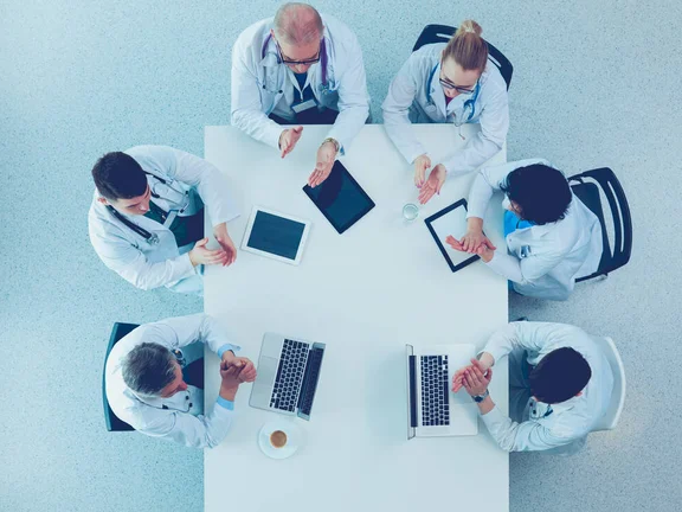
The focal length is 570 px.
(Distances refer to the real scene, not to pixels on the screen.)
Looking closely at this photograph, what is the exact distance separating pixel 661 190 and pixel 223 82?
2.22 m

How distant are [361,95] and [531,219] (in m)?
0.81

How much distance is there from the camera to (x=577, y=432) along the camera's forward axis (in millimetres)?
1902

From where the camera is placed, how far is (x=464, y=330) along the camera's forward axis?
204cm

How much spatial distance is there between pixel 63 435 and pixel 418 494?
1699 mm

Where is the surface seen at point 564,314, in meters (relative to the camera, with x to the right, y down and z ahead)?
(1.07, 0.28, 2.73)

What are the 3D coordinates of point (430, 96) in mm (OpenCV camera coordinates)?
(346, -616, 2198)

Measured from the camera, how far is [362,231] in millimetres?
2048

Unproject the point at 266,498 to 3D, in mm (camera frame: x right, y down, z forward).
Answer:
(-257, 841, 1968)

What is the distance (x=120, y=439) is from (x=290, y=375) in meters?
1.16

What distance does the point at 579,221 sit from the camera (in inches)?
81.3

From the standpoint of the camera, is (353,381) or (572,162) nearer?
(353,381)

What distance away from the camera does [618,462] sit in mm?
2652

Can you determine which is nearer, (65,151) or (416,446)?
(416,446)

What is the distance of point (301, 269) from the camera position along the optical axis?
6.65 feet

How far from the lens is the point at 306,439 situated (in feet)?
6.48

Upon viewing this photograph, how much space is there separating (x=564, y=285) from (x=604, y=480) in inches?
41.7

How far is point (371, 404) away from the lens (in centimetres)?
199

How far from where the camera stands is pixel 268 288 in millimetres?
2021

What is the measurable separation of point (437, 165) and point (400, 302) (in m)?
0.52

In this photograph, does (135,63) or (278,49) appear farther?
(135,63)
